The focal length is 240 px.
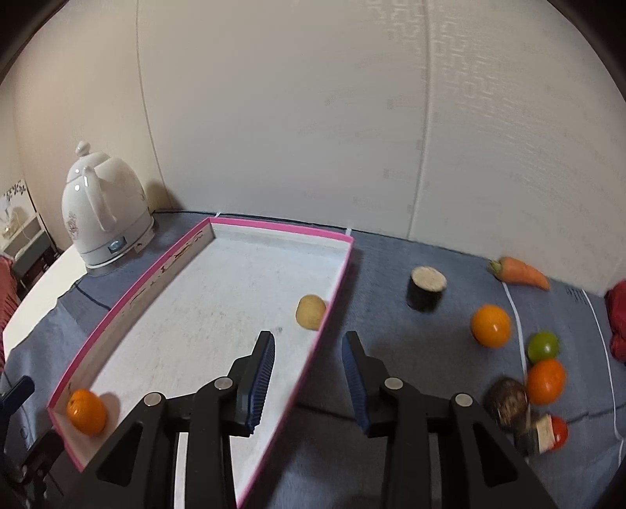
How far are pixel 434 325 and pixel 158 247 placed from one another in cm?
35.3

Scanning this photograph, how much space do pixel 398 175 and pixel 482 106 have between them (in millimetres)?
124

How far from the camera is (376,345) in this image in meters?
0.17

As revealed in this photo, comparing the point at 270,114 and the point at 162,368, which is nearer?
the point at 162,368

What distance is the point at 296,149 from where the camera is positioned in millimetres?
244

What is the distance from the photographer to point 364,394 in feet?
0.24

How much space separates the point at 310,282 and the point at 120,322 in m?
0.20

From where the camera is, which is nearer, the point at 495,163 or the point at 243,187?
the point at 495,163

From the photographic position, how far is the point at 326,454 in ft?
0.39

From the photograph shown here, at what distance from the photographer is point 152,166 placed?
32.4 centimetres

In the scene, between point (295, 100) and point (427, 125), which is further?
point (295, 100)

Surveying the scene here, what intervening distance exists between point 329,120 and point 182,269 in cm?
23.1

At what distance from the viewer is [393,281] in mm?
223

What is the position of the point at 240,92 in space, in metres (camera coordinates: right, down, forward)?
(-0.077, -0.207, 0.211)

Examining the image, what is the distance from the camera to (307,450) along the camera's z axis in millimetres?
120

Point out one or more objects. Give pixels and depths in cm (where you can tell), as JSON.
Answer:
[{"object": "dark cylinder slice", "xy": [426, 287], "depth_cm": 18.0}, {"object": "dark round fruit", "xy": [506, 401]}, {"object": "stemmed orange", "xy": [85, 411]}, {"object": "red cloth", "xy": [619, 316]}, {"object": "pink-rimmed white tray", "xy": [164, 262], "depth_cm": 23.1}, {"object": "carrot", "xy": [520, 270]}]

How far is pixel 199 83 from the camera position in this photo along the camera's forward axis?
20.9 cm

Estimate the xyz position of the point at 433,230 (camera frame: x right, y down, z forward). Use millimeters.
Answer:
(145, -51, 250)
